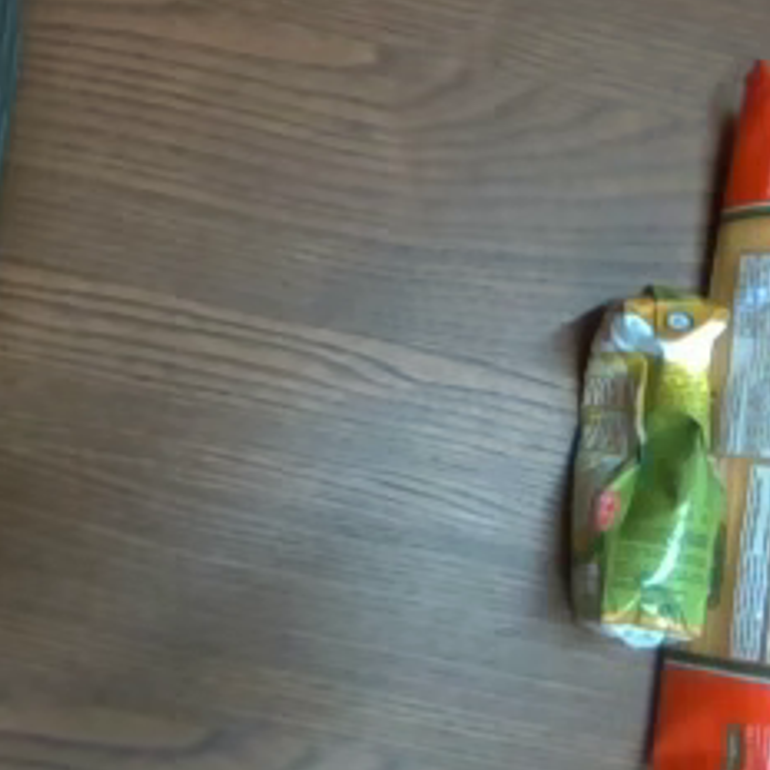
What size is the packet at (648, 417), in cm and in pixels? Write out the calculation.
Physical span ≈ 12.8 cm
Edges: (644, 645), (651, 290)
Span in pixels = √((651 − 644)² + (645 − 290)²) = 355 px
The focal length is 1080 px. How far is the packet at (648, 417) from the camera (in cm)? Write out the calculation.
Depth = focal length × physical span ÷ span in pixels = 1080 × 12.8 ÷ 355 = 38.9 cm
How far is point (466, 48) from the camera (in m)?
0.457
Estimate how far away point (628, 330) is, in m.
0.397
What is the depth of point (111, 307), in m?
0.432
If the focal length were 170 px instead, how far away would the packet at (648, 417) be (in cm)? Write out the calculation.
Depth = focal length × physical span ÷ span in pixels = 170 × 12.8 ÷ 355 = 6.1 cm
